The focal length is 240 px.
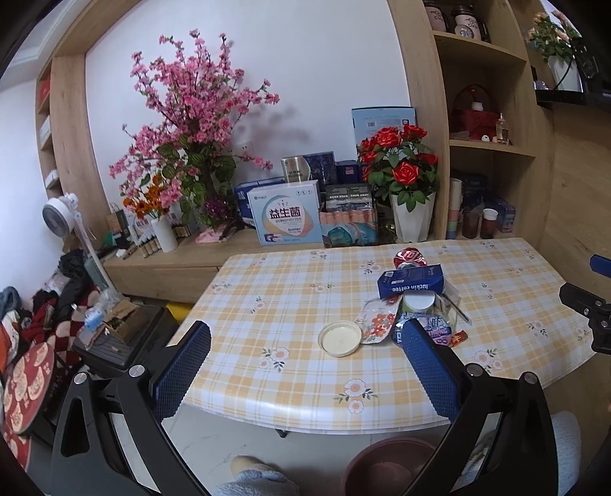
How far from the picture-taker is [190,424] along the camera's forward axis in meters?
0.71

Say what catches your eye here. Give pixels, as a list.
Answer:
- white fan [60,210]

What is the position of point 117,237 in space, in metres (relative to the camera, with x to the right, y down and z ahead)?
(-1.297, -0.113, 1.256)

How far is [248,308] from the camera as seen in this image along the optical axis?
0.60 m

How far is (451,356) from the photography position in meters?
0.07

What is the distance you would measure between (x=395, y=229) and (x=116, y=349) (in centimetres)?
133.6

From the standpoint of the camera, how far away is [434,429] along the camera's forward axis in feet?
1.85

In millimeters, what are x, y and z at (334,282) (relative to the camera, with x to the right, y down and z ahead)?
(84, 80, 643)

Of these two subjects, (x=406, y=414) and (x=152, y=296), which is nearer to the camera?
(x=406, y=414)

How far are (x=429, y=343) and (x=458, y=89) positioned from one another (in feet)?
3.70

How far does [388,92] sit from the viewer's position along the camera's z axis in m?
0.81

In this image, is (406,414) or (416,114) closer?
(406,414)

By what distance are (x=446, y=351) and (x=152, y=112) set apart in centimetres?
160.5

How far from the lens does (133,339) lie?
79.2cm

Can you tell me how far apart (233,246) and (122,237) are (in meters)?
0.98

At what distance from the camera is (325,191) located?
0.93 metres

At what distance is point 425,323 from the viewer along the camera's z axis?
415 millimetres

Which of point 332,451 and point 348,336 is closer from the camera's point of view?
point 348,336
